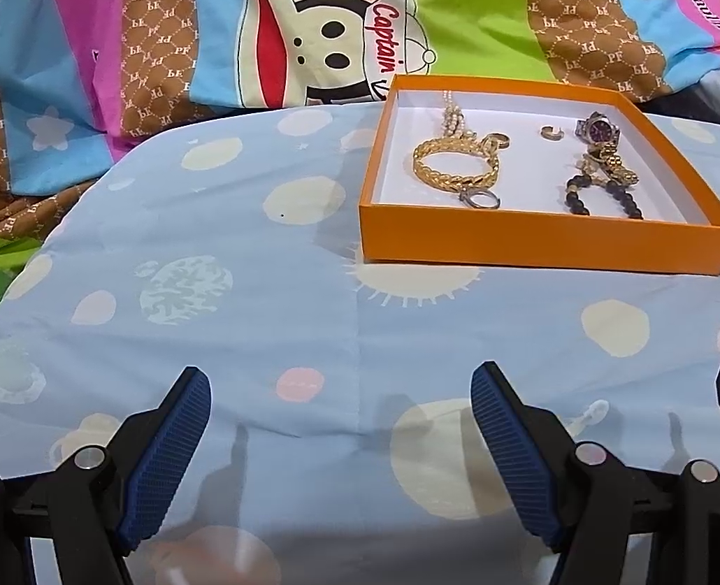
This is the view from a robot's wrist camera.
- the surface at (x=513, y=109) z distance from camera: 329 mm
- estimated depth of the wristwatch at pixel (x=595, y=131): 281 mm
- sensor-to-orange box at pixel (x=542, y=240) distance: 186 mm
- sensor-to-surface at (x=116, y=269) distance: 226 mm
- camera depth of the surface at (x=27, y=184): 394 mm
